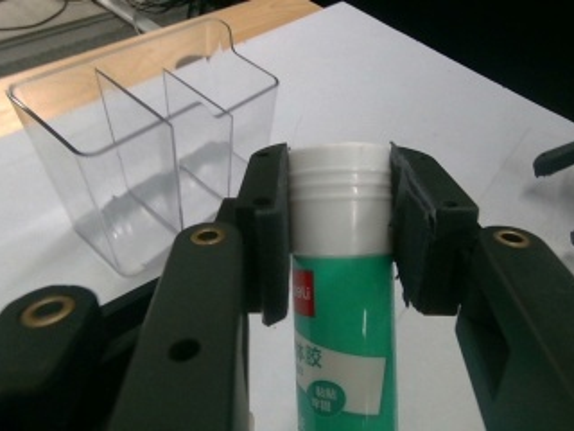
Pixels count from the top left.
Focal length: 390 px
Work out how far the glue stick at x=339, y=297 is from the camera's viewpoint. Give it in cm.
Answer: 9.7 cm
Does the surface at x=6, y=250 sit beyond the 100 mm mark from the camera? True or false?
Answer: true
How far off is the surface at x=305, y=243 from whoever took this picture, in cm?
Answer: 10.0 cm
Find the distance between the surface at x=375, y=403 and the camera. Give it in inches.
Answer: 3.8 in
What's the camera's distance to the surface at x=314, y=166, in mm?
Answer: 100 mm
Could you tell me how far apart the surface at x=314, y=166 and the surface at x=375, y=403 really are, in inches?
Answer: 2.5 in
